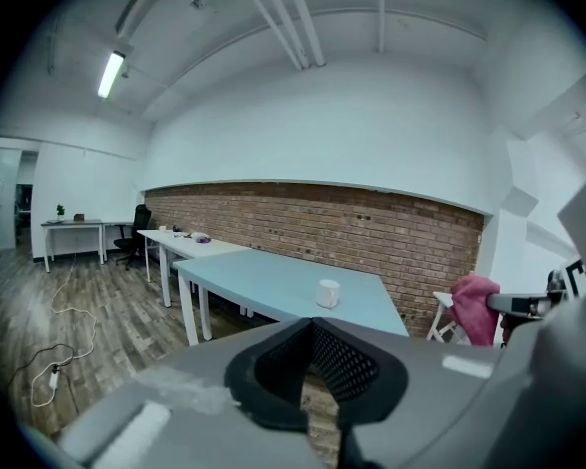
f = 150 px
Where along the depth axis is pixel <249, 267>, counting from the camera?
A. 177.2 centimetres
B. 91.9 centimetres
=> B
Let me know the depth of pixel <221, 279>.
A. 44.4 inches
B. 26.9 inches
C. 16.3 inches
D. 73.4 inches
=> B
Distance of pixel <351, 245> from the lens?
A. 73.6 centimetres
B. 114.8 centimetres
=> B
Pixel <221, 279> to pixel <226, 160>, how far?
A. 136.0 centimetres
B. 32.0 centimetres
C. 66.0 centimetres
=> A
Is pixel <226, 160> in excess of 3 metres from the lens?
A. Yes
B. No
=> B
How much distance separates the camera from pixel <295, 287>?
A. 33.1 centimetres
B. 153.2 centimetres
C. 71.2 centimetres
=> C
